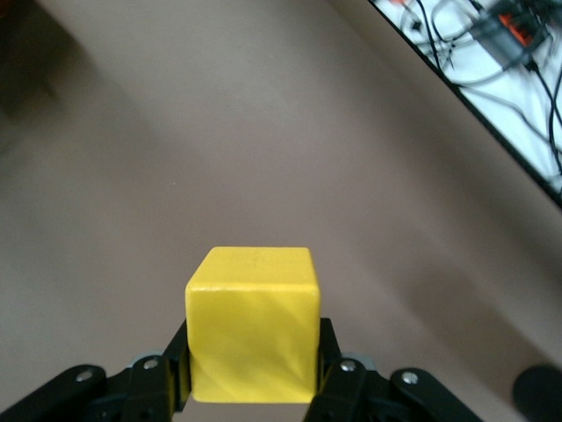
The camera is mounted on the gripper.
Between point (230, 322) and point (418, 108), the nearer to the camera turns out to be point (230, 322).
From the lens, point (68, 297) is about 58.5cm away.
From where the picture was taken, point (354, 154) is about 52.3cm away.
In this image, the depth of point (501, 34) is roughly 48.8cm.
